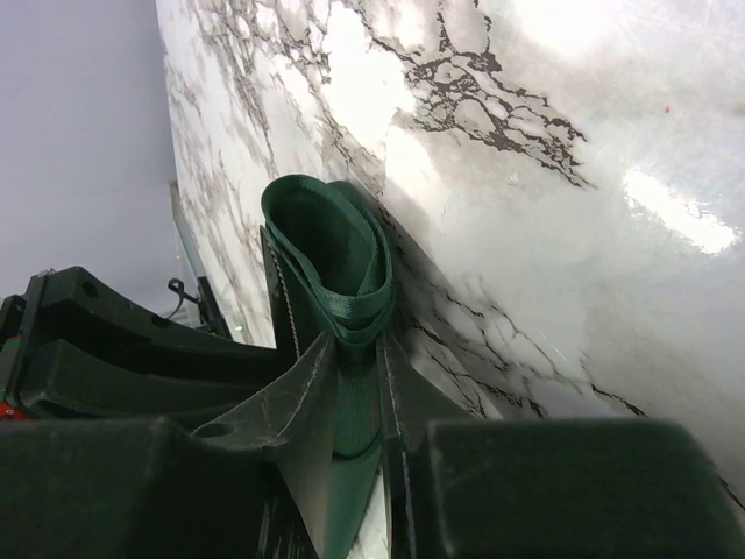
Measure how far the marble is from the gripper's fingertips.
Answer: 8.1 centimetres.
